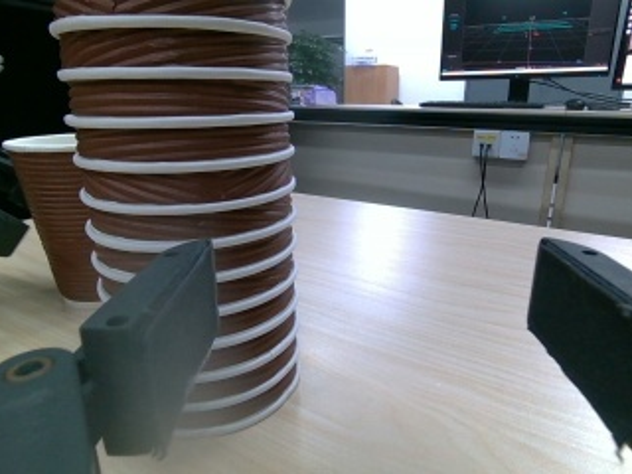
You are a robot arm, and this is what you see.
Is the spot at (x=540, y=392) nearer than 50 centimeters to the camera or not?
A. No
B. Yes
B
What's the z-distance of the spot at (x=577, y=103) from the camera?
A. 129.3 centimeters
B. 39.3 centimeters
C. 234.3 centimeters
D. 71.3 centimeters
A
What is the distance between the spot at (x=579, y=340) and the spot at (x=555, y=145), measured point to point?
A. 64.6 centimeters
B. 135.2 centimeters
B
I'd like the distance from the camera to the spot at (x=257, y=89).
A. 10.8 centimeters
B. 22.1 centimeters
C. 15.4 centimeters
C
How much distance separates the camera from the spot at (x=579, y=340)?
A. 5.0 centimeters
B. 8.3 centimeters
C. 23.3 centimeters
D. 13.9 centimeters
B
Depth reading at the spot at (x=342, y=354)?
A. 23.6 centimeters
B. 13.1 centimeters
A
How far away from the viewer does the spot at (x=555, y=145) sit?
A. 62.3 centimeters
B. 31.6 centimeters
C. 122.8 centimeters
C
